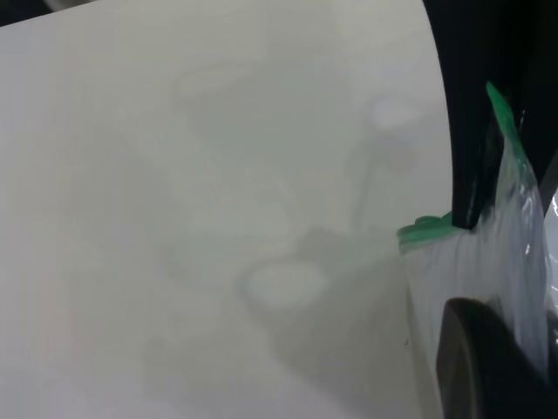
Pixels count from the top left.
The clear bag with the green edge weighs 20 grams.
Prompt: Compared with the point at pixel (x=219, y=219), is the surface at (x=49, y=385) closer to the camera? Answer yes or no.
Response: yes

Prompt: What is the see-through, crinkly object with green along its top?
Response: A plastic bag

Prompt: Any idea how far the point at pixel (x=219, y=219) is from the surface at (x=49, y=385)? Round it. Reply in plain English.
Response: I'd say 6 in.

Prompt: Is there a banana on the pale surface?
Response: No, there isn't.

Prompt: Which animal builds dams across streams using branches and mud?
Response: The beaver

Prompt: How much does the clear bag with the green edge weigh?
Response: It weighs 20 grams.

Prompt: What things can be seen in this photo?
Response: A clear plastic bag with green edging, black gripper parts and a pale, shiny surface.

